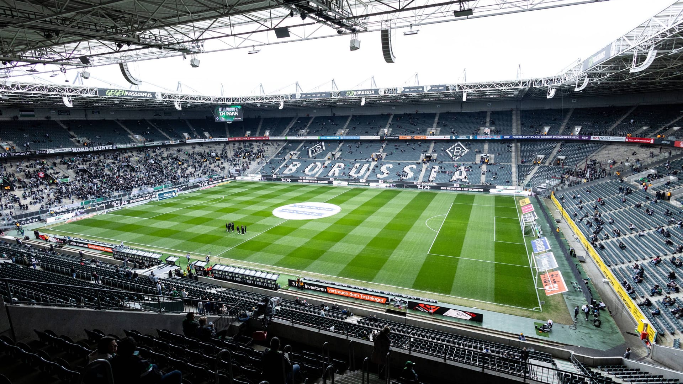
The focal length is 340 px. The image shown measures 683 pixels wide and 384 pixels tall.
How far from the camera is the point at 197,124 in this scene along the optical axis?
240 feet

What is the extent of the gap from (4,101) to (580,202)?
224 feet

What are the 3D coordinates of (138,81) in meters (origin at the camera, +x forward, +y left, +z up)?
(25.80, 15.28, 8.30)

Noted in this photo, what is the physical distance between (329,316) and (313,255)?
32.8 feet

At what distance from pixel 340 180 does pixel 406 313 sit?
39.1m

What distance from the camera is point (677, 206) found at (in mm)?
26062

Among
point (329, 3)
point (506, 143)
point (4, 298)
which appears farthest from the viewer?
point (506, 143)

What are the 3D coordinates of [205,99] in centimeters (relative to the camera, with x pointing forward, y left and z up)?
(5778, 2297, 1566)

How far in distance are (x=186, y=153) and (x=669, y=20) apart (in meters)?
67.6

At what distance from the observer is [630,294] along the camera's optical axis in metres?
18.3

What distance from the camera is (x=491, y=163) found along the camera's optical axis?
173 feet

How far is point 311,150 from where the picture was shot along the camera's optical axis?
219 ft

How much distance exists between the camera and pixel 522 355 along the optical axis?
12.5m

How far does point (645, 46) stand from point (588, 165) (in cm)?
2651

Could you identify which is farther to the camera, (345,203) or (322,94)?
(322,94)

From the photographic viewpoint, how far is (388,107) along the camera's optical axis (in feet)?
222

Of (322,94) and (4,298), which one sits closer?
(4,298)

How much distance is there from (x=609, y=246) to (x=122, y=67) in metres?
35.3

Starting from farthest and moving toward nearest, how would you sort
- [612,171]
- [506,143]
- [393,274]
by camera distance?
[506,143]
[612,171]
[393,274]

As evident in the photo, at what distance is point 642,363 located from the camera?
13.5m

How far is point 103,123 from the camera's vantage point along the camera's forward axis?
2351 inches

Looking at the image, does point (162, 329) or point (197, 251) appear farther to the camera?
point (197, 251)

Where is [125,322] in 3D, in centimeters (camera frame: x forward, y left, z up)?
(967, 610, -368)
